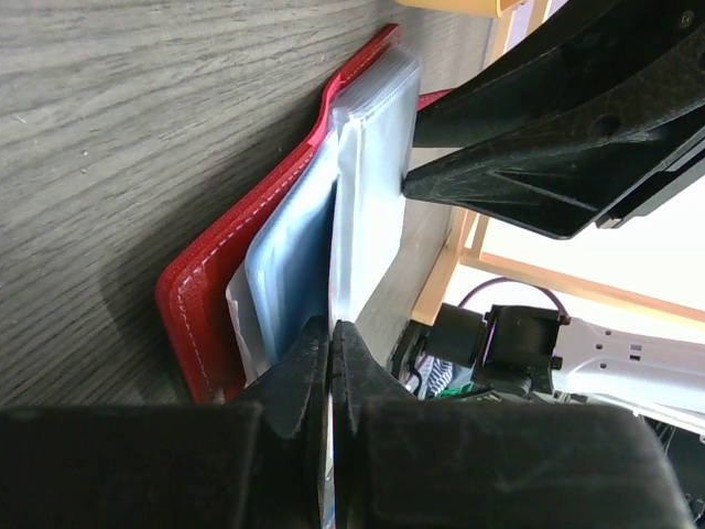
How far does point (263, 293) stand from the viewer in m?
0.110

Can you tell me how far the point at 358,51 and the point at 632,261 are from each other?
52.3cm

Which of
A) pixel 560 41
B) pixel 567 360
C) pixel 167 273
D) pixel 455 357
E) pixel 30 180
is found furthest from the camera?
pixel 455 357

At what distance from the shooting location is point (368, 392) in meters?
0.084

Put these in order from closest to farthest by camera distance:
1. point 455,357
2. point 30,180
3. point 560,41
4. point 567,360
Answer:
point 30,180 < point 560,41 < point 567,360 < point 455,357

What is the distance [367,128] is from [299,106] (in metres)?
0.022

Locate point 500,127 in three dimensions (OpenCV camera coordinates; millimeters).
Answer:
(67, -62, 218)

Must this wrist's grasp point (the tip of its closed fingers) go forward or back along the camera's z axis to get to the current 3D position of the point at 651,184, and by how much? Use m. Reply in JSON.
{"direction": "forward", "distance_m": 0.043}

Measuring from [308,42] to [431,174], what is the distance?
0.084m

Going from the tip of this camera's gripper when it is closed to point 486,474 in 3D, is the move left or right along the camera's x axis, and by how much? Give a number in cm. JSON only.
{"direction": "right", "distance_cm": 1.7}

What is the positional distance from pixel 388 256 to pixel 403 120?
64 millimetres

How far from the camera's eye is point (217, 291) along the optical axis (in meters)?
0.105

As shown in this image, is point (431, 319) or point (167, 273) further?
point (431, 319)

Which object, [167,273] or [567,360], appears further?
[567,360]

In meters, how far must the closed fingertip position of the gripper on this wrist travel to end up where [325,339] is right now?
0.031

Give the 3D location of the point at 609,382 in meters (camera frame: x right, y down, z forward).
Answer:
(0.235, 0.108, 0.440)

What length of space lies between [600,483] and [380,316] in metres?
0.314

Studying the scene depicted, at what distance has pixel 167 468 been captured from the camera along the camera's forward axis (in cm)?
3.1

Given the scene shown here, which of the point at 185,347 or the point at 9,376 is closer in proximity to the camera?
the point at 9,376

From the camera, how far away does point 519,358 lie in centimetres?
46.9

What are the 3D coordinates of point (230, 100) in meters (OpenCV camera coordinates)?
(-0.027, -0.037, 0.106)

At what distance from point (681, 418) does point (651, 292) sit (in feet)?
0.545

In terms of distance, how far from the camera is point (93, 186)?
77 mm

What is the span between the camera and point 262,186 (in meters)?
0.115

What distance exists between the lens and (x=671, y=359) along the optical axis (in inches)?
16.75

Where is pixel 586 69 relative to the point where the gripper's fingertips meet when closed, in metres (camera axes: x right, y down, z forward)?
(0.102, -0.097, 0.045)

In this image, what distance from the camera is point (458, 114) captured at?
0.209 meters
